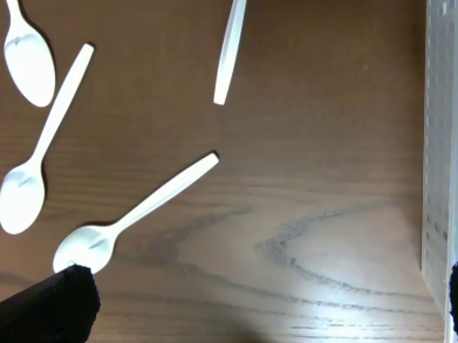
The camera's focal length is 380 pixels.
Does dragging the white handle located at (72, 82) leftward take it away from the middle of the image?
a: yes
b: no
a
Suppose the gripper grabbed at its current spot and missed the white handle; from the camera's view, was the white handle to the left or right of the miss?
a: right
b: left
b
